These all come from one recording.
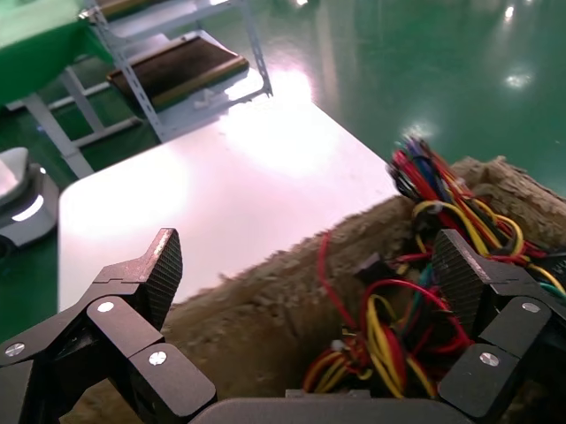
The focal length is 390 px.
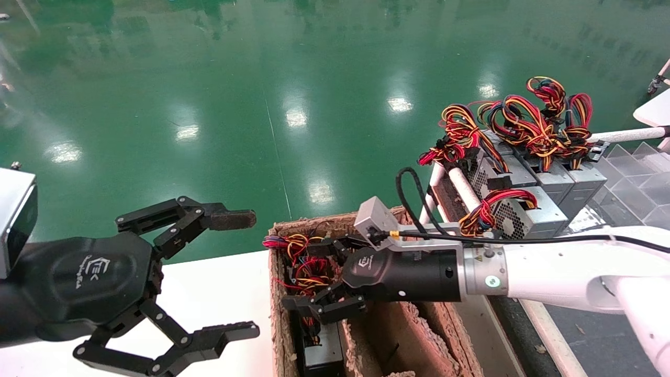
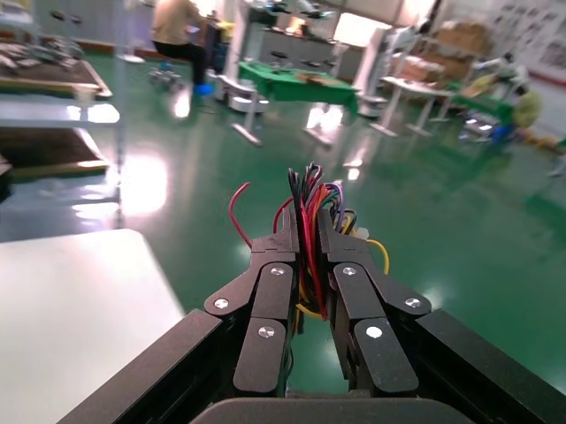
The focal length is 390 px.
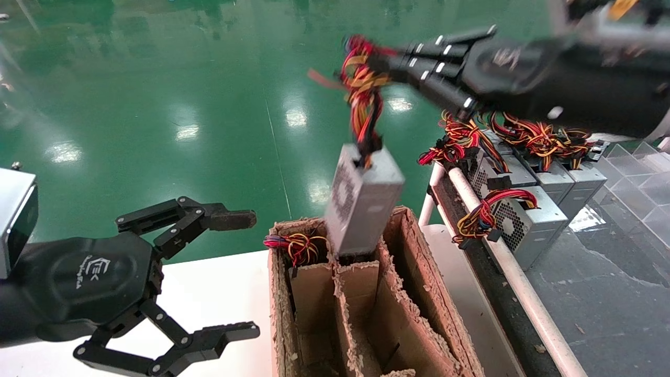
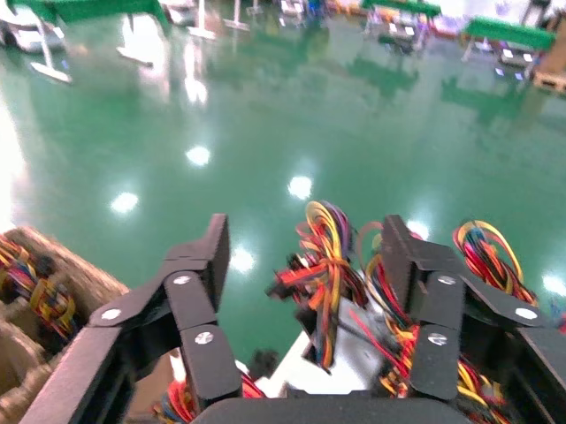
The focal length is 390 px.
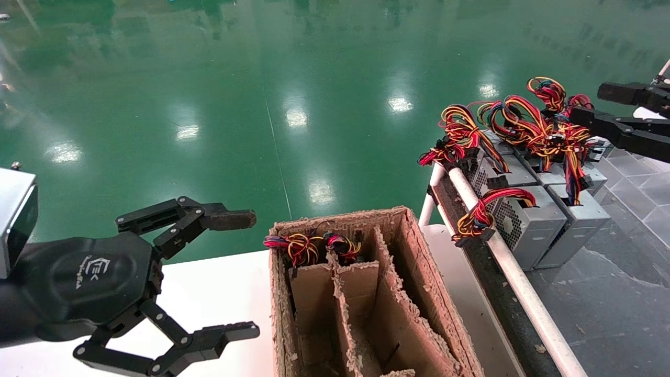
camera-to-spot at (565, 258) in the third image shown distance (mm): 3148
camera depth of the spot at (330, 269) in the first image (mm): 216
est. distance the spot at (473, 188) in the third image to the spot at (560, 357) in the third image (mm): 2237
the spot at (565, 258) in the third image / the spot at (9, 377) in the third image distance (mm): 3746
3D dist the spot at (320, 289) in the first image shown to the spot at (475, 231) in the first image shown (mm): 86
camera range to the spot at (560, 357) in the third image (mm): 2136
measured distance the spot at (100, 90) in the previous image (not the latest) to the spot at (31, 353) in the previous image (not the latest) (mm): 3331
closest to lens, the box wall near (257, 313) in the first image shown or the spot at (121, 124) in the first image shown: box wall near (257, 313) in the first image shown
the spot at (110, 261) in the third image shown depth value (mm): 974
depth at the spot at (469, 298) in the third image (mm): 2435
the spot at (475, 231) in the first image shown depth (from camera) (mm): 192
